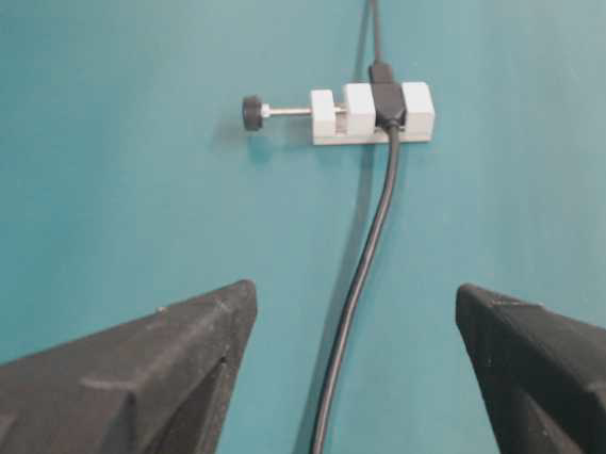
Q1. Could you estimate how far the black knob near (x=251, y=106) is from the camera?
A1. It's roughly 34.6 centimeters from the lens.

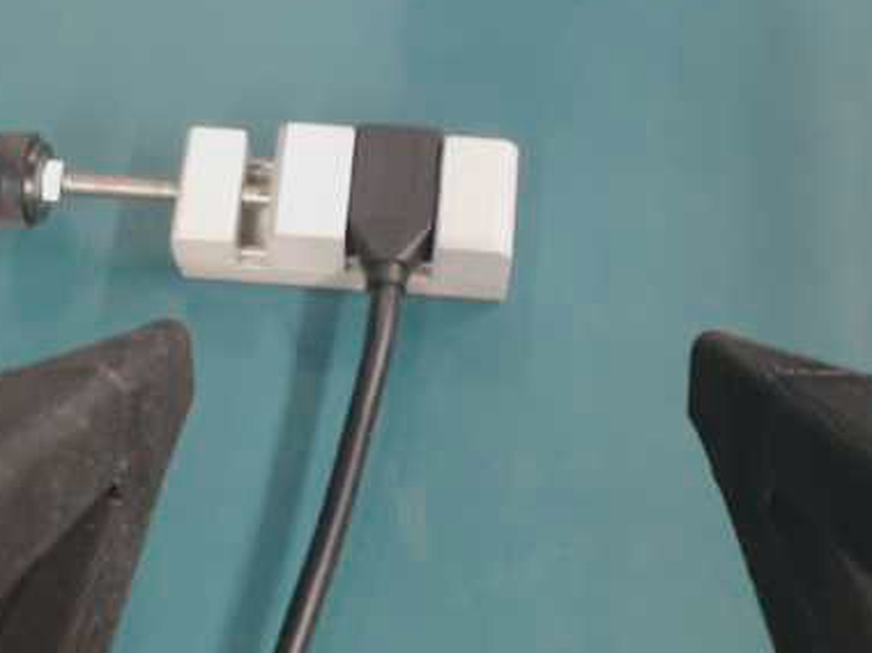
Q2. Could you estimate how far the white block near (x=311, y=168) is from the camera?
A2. It's roughly 26.5 centimeters from the lens.

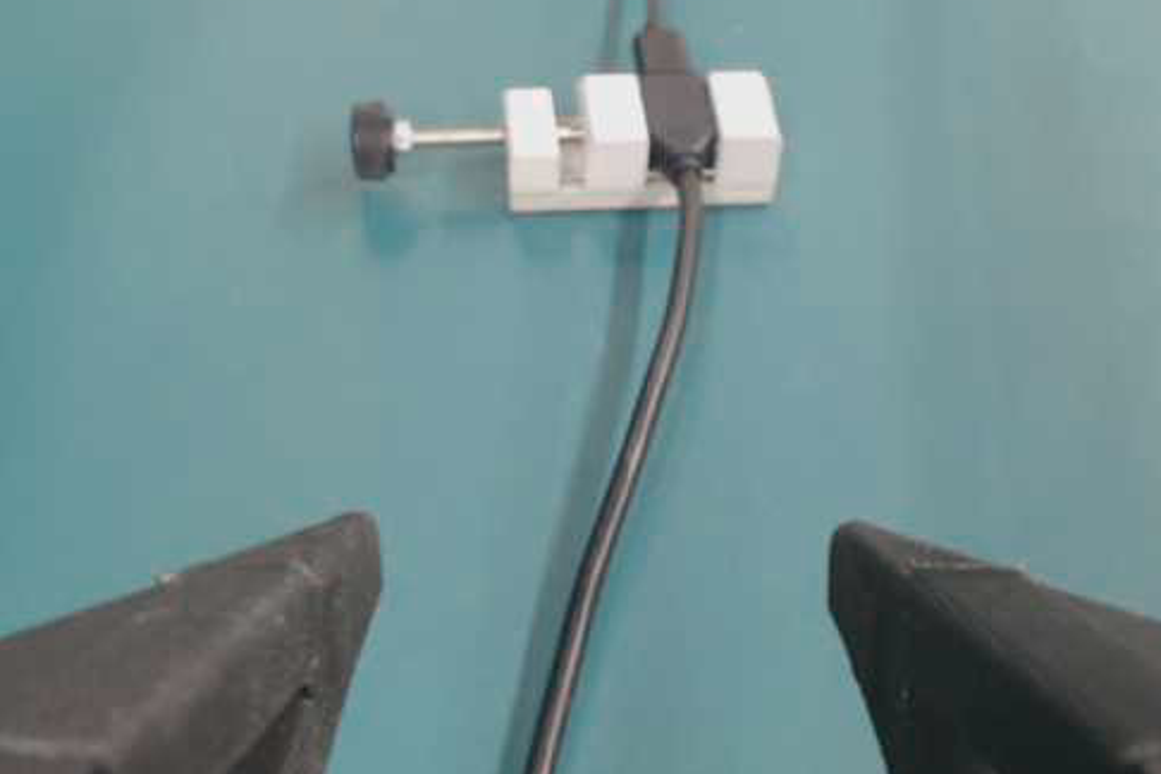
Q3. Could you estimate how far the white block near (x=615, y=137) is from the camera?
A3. It's roughly 34.3 centimeters from the lens.

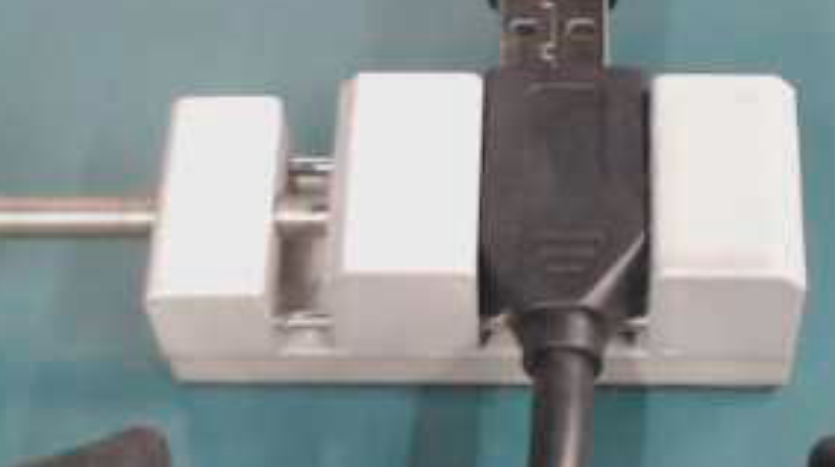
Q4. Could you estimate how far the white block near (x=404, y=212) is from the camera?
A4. It's roughly 16.7 centimeters from the lens.

